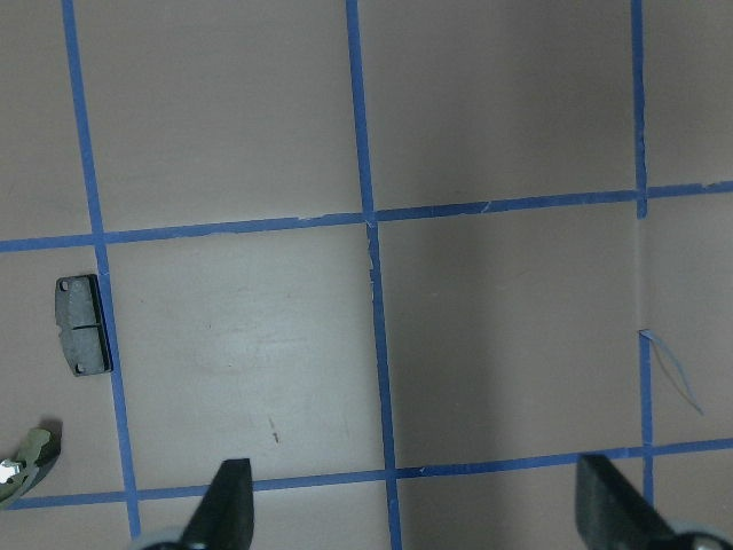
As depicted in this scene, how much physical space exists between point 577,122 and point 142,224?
39.1cm

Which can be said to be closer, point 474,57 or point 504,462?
point 474,57

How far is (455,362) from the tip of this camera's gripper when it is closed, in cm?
33.0

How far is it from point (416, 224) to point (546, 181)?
0.397 ft

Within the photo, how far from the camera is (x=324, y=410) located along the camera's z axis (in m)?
0.485

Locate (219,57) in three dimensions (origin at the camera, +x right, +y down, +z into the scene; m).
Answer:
(-0.130, -0.184, 0.452)

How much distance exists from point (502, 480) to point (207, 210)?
0.366 meters

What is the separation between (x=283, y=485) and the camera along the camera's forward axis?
0.492 metres

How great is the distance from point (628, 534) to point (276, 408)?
1.316 ft

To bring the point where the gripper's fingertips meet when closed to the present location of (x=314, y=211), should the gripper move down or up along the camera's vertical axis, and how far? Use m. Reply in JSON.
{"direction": "up", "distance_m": 0.114}

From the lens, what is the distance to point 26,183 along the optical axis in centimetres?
45.9

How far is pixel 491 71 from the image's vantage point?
1.499 ft

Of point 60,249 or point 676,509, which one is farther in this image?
point 676,509

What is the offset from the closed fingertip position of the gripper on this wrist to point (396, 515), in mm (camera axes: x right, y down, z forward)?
(12, 168, 337)

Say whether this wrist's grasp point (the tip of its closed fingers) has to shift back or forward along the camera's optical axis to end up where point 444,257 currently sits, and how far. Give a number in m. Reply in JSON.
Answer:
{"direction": "forward", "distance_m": 0.313}

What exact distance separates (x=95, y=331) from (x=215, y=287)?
0.111 m

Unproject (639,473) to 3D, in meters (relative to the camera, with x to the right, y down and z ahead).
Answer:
(0.252, 0.188, 0.497)

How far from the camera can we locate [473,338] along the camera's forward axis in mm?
481

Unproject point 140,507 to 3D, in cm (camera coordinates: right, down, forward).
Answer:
(-21.5, 21.7, 49.2)

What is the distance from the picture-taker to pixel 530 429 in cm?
49.1

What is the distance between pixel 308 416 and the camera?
48.6 cm

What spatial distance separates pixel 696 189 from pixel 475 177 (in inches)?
7.81

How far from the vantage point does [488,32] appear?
1.488 feet

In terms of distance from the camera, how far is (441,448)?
0.491 m
